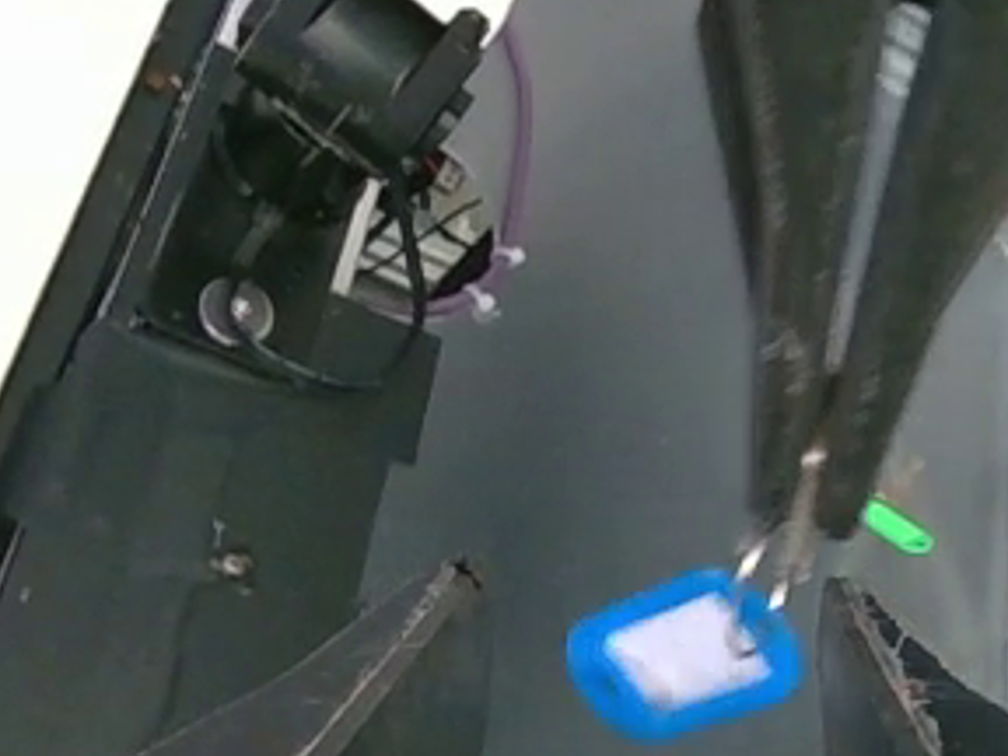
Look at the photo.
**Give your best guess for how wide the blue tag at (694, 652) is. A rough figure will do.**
2 centimeters

